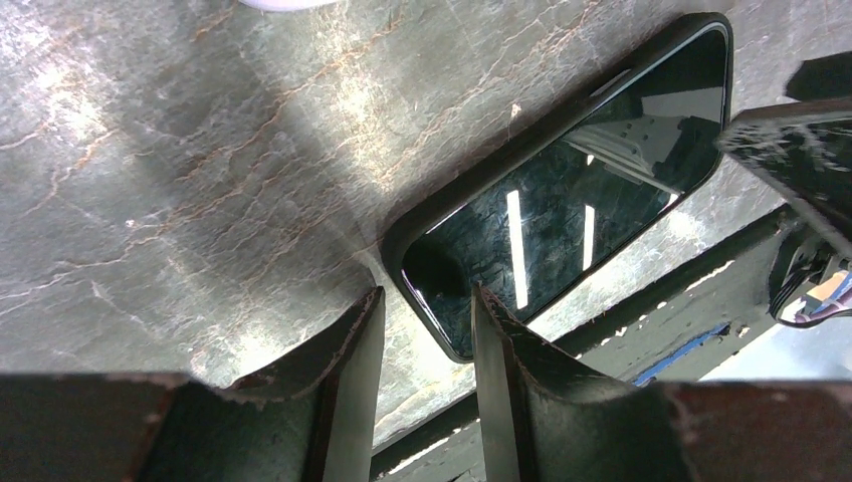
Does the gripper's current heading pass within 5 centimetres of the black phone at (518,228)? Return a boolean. True
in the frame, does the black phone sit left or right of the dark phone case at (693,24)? Left.
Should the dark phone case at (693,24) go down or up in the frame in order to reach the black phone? Down.
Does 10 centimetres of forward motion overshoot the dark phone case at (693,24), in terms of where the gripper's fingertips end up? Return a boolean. True
